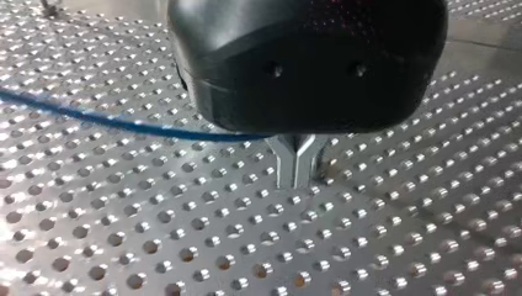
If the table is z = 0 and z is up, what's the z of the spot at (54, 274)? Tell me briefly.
It's 0.0 inches up.

